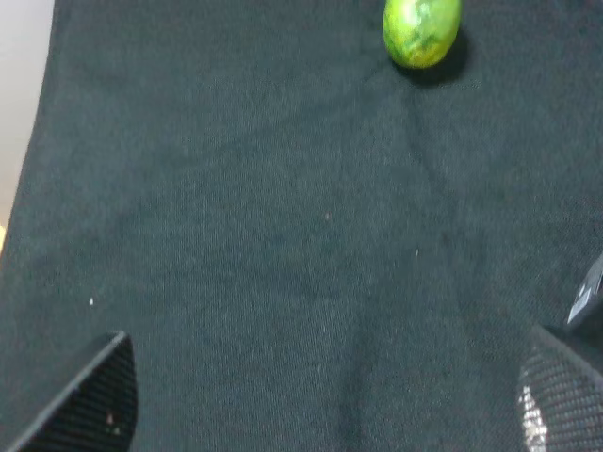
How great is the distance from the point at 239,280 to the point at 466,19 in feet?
1.030

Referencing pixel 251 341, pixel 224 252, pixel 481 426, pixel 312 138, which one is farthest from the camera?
pixel 312 138

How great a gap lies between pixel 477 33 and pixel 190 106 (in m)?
0.256

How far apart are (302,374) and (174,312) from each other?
96 millimetres

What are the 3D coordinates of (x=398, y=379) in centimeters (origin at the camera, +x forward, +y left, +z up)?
(35.4, -6.0, -9.7)

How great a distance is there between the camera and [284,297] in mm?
387

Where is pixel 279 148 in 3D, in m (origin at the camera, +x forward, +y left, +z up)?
(0.452, 0.017, 0.059)

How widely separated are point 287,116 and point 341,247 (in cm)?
12.9

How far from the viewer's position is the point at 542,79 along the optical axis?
1.548ft

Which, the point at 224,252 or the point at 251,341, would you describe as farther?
the point at 224,252

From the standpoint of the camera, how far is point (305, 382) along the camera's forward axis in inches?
14.03

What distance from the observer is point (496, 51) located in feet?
1.613

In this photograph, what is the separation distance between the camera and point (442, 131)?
17.74 inches

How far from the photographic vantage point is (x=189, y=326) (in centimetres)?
38.0

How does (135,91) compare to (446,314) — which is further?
(135,91)

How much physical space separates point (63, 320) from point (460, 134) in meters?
0.319

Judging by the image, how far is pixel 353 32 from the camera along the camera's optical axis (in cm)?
51.2

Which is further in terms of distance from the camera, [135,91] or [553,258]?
[135,91]

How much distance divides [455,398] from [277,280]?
136mm

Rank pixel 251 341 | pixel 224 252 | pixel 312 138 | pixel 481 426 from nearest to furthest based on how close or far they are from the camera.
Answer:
pixel 481 426 < pixel 251 341 < pixel 224 252 < pixel 312 138

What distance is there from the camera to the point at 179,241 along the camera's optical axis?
41.3 cm

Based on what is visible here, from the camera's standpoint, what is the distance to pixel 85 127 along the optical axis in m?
0.474

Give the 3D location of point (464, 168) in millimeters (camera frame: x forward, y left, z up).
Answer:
(432, -123, 41)
